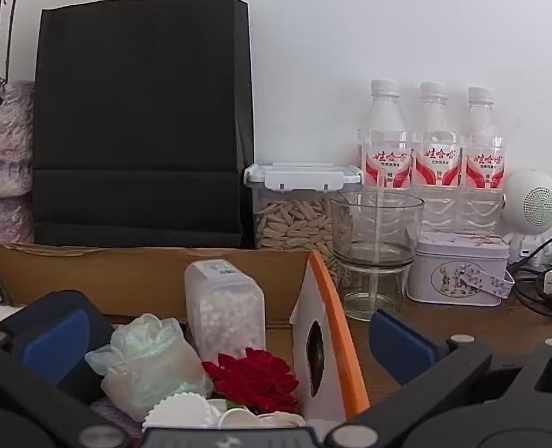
### How far does the camera sit from point column 181, row 154?
42.9 centimetres

### What depth would a depth sensor at the camera report for point column 280, row 82?
51.4 centimetres

### Using depth, how far is point column 434, row 288 from point column 280, row 82?
30.2 centimetres

### Which one is closer up, point column 465, row 86 or point column 434, row 288?
point column 434, row 288

### What's the distance between point column 381, row 340 and point column 465, row 86?
47.2 centimetres

